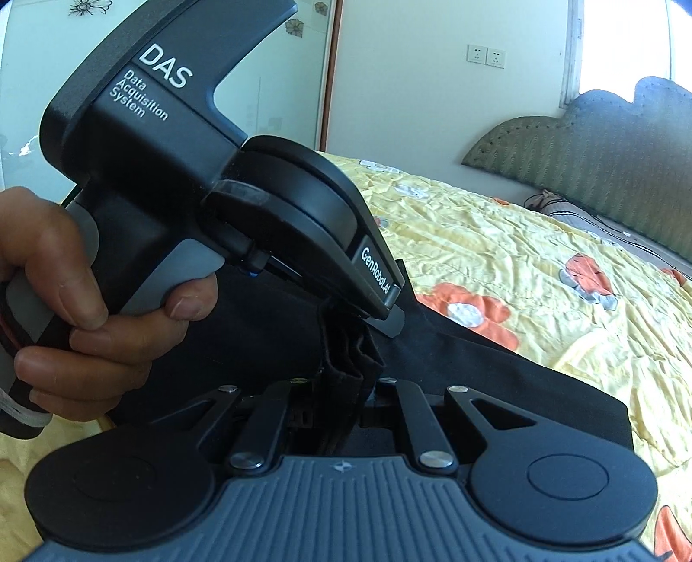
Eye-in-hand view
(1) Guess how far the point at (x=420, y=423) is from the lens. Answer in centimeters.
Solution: Estimated at 7.0 centimetres.
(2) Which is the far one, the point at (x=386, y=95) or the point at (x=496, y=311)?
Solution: The point at (x=386, y=95) lies farther out.
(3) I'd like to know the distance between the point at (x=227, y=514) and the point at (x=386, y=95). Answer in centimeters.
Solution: Roughly 170.6 centimetres in a straight line.
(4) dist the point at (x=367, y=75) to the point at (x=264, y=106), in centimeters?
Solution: approx 61.0 centimetres
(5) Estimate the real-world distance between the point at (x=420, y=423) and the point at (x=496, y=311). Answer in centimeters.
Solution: Roughly 25.4 centimetres in a straight line.
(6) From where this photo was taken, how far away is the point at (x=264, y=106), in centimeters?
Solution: Maybe 114.8 centimetres.
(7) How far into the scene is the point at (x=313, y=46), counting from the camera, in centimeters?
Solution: Close to 121.8 centimetres.
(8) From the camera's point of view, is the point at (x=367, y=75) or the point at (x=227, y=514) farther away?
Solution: The point at (x=367, y=75) is farther.
